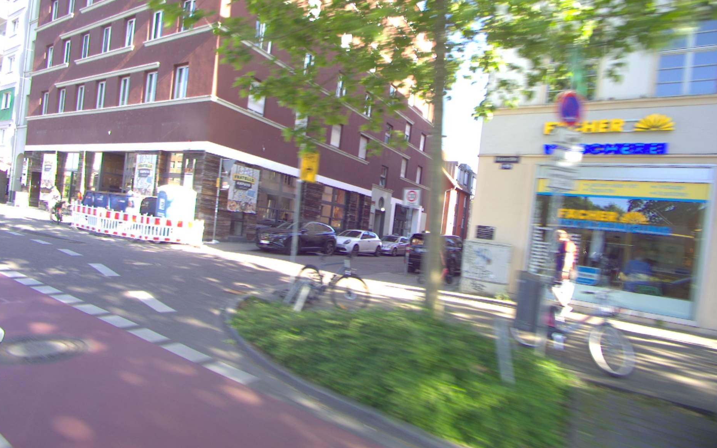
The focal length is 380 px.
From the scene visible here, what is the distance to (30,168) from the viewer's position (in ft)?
88.6

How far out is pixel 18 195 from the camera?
27.2m

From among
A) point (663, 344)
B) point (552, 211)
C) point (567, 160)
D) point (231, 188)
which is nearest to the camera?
point (567, 160)

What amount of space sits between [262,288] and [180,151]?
11925 millimetres

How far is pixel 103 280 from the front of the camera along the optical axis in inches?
284

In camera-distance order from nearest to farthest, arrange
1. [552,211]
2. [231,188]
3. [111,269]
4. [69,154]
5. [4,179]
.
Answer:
[111,269] < [231,188] < [552,211] < [69,154] < [4,179]

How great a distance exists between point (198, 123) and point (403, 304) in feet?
45.1

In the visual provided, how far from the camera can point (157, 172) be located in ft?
61.5

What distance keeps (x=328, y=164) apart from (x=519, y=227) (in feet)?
53.2

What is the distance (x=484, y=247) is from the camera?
33.0 ft

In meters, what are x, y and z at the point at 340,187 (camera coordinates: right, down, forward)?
(-1.25, -2.40, 25.99)

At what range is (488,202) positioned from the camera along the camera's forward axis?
34.6ft

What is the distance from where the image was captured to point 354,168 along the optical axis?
2732 cm

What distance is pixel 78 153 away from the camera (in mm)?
23562

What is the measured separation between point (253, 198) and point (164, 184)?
4417 millimetres

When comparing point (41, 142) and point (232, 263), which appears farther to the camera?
point (41, 142)

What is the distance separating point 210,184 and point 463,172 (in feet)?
129

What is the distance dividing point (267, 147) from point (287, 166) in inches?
69.7

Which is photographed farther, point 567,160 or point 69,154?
point 69,154

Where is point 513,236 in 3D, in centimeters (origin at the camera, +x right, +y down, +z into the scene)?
(415, 31, 1014)

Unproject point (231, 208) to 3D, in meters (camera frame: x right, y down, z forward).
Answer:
(-6.13, -0.69, 18.30)

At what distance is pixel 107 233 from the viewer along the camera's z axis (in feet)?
50.0

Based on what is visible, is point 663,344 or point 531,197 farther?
point 531,197
